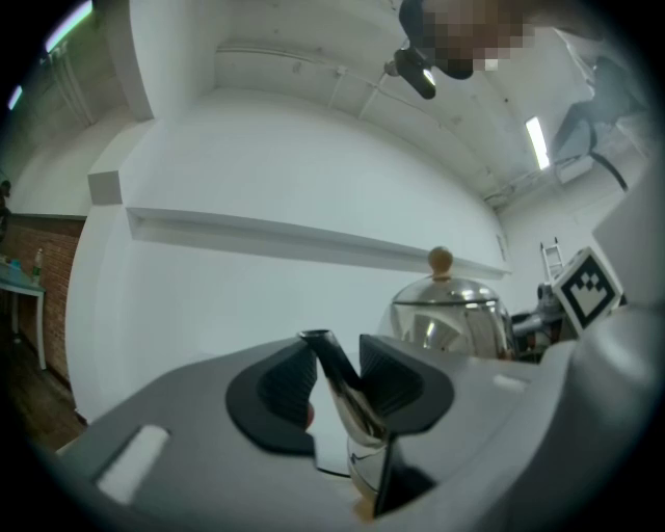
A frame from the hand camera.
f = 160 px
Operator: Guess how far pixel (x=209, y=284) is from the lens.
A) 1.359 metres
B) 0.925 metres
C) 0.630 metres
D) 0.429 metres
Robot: C
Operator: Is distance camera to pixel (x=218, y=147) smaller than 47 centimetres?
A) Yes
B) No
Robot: B
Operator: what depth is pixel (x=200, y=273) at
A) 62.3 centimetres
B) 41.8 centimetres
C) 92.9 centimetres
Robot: A
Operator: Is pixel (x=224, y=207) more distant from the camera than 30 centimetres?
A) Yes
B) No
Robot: A
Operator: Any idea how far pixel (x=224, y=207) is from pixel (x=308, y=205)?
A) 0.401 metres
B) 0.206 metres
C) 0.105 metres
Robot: A
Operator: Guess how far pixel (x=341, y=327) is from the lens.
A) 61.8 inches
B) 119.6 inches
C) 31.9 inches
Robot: C
